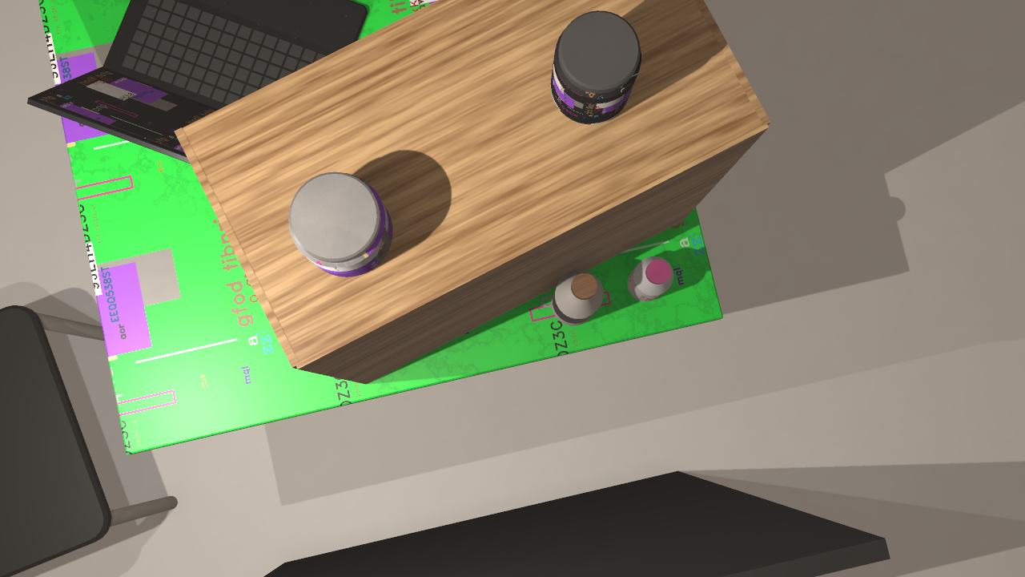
How far into the scene is the jar at (340, 224), counting from the camera? Tell me briefly.

It's 1.00 m away.

Measure the spot at pixel (173, 42) to the bottle at (576, 297), straight line. Tell me briefly.

I'd say 0.69 m.

The spot at pixel (447, 340) — depth? Tell me briefly.

I'd say 1.59 m.

distance from the spot at pixel (104, 112) to the jar at (340, 224)? Tell me briefly.

Best guess: 0.65 m.

Looking at this photo, is the spot at pixel (368, 305) or the spot at pixel (104, 112) farther from where the picture was taken? Tell me briefly.

That's the spot at pixel (104, 112).

How much distance separates the camera from the bottle at (576, 297)? Tell me briefly.

Depth: 1.42 m.

